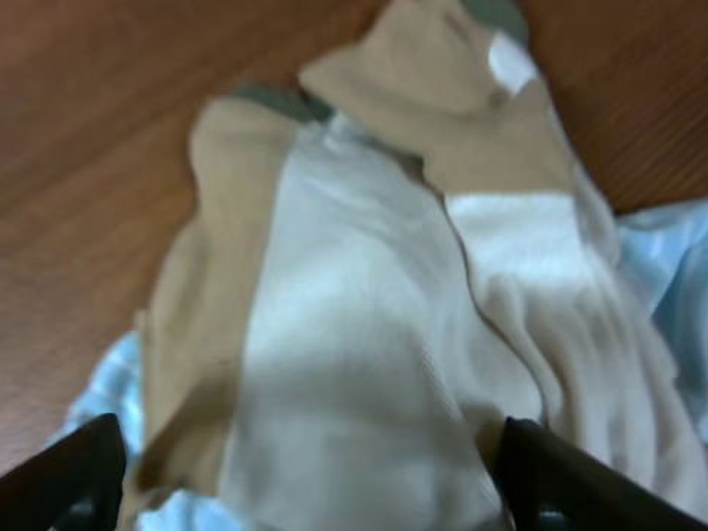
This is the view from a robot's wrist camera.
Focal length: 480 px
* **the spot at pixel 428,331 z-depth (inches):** 5
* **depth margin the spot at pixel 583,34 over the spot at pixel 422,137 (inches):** 1
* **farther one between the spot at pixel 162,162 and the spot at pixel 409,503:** spot at pixel 162,162
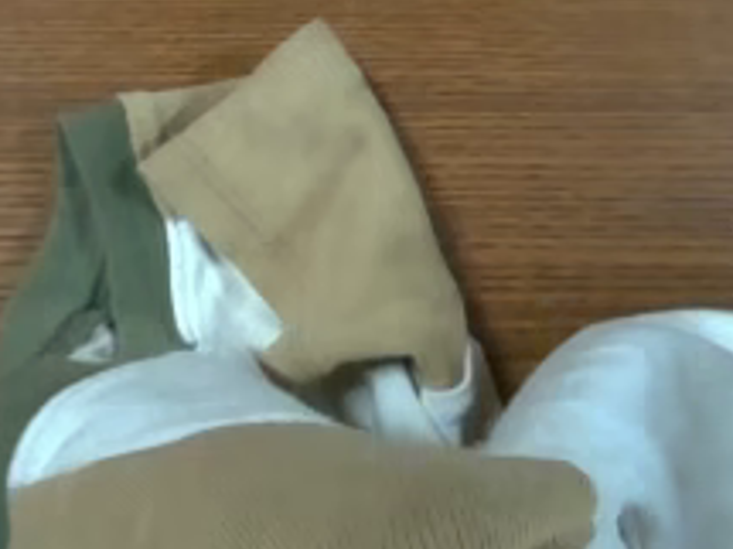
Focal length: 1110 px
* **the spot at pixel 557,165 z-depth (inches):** 12
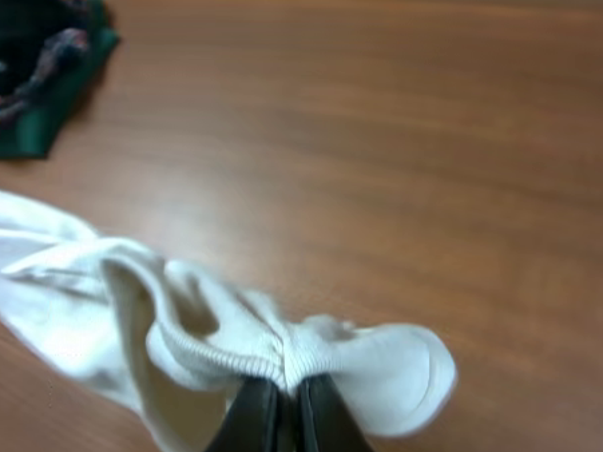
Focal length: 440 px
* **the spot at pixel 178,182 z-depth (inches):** 19
